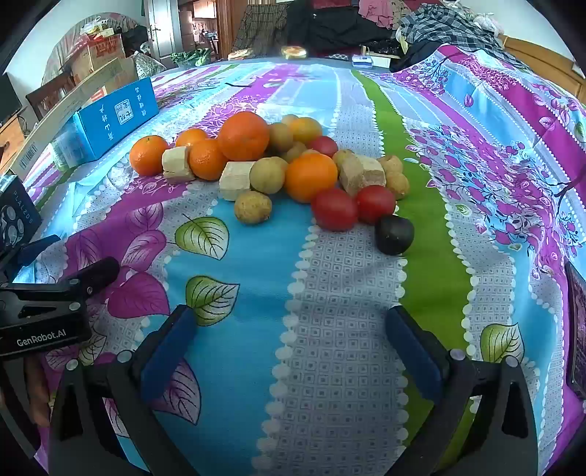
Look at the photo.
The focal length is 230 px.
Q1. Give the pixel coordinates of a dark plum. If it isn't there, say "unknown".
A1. [395, 234]

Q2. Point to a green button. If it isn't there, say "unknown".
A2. unknown

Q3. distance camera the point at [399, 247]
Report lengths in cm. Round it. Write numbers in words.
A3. Twelve centimetres.

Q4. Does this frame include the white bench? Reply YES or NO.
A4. NO.

